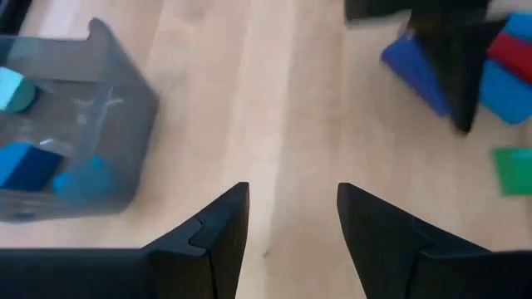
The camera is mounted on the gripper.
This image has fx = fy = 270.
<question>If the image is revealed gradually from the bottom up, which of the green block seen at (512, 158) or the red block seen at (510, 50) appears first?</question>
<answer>The green block</answer>
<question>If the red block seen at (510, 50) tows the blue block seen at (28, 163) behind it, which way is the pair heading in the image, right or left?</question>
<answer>Right</answer>
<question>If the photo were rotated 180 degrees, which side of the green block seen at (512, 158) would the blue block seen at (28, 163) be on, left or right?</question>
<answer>Right</answer>
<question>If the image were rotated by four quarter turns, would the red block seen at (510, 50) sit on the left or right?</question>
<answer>Right</answer>
